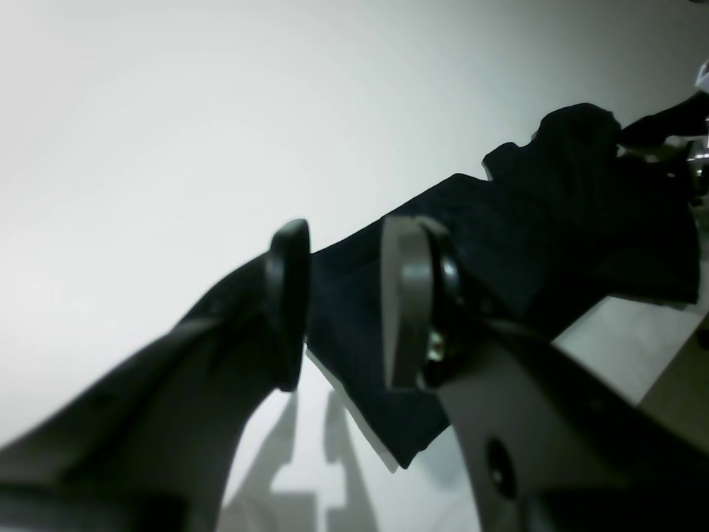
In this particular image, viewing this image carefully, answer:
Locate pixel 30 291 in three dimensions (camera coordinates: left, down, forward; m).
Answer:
(0.244, 0.019, 0.303)

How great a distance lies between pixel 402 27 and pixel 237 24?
0.572 ft

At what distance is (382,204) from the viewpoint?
0.376 meters

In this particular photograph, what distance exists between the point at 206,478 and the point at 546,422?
0.060 meters

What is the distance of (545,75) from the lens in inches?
17.91

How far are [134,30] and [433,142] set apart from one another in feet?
1.001

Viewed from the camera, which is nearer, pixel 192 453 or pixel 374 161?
pixel 192 453

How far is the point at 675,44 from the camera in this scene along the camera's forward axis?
51.2 cm

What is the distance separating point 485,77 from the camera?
1.439 ft

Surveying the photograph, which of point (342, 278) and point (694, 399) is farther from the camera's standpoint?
point (694, 399)

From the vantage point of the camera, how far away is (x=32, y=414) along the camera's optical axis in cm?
28.0

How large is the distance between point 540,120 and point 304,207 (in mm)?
281

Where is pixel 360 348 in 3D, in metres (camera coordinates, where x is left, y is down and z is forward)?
(-0.005, 0.066, 0.323)

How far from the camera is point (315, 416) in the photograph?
311 millimetres

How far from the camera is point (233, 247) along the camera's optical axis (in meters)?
0.341

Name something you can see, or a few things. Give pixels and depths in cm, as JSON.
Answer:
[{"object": "white table", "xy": [102, 148], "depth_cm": 34.5}, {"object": "T-shirt", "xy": [544, 229], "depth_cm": 37.3}]

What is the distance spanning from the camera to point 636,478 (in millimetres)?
45

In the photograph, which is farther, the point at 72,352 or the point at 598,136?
the point at 598,136
